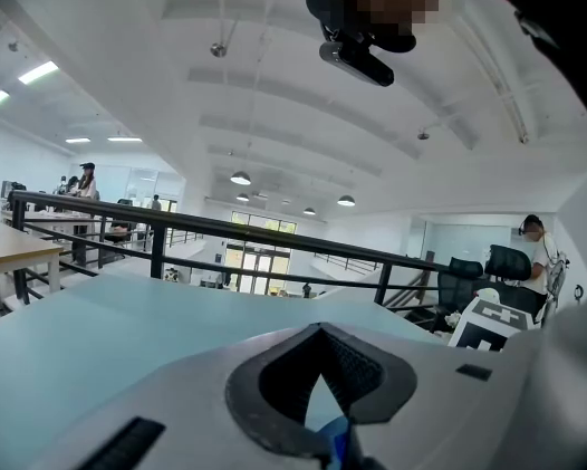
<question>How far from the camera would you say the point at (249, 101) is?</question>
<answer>Around 3.04 meters</answer>
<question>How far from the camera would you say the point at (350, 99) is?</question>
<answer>Around 2.73 meters</answer>
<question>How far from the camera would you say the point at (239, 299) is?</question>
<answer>Around 0.56 meters</answer>
